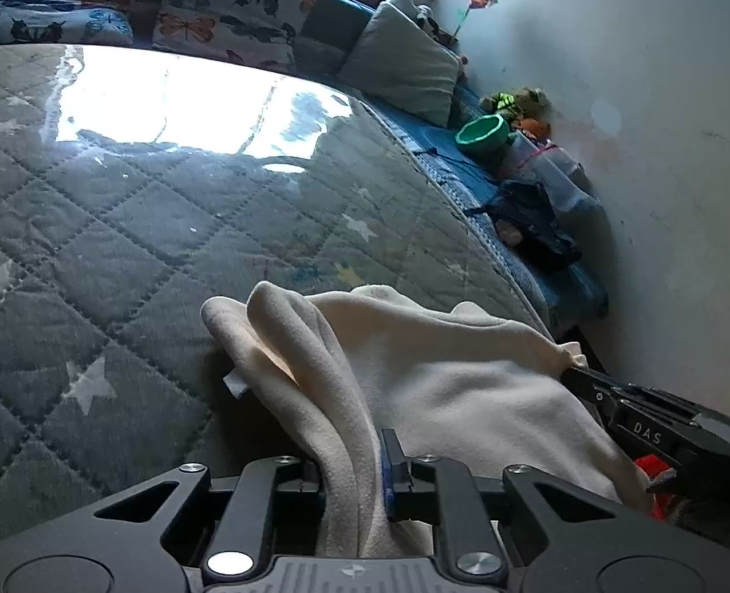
Input: Verify: the spot at pixel (176, 220) has smaller depth from the camera than the spot at pixel (581, 60).
1) Yes
2) No
Output: 1) Yes
Input: Which is further into the scene, the cream fleece garment seen at (445, 371) or the spot at pixel (446, 549)?
1) the spot at pixel (446, 549)
2) the cream fleece garment seen at (445, 371)
Output: 2) the cream fleece garment seen at (445, 371)
Input: Determine whether the spot at pixel (280, 91) or the spot at pixel (160, 331) is closer to the camera.
1) the spot at pixel (280, 91)
2) the spot at pixel (160, 331)
Output: 2) the spot at pixel (160, 331)
Input: Which is farther away in this picture, the spot at pixel (603, 64) or the grey quilted star cloth seen at (67, 234)?
1) the grey quilted star cloth seen at (67, 234)
2) the spot at pixel (603, 64)
Output: 2) the spot at pixel (603, 64)
Input: Range to the spot at pixel (185, 289)?
1) 191 millimeters
2) 99 millimeters
Output: 1) 191 millimeters
